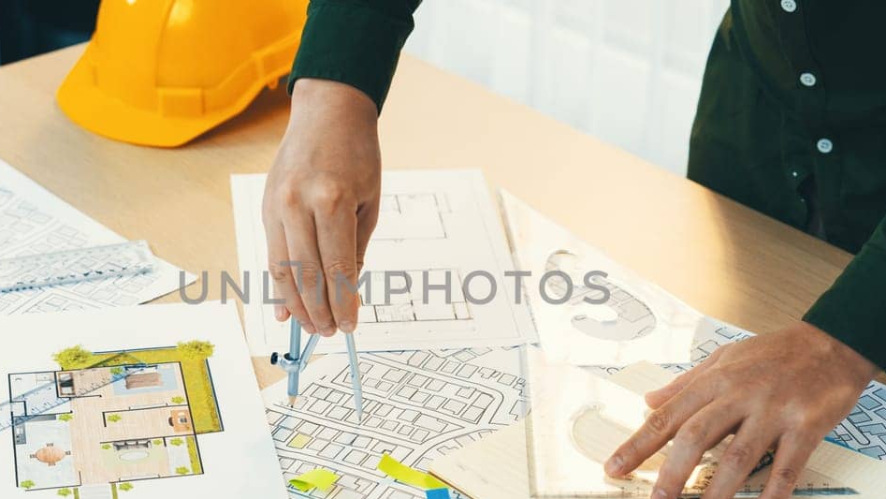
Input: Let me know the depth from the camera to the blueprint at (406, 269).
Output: 5.3 ft.
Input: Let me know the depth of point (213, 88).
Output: 6.0 ft.
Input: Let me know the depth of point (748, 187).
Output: 5.9 ft.
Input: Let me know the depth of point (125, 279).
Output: 5.2 ft.
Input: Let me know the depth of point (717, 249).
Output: 5.4 ft.
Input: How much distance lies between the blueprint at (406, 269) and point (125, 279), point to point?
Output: 0.8 ft.
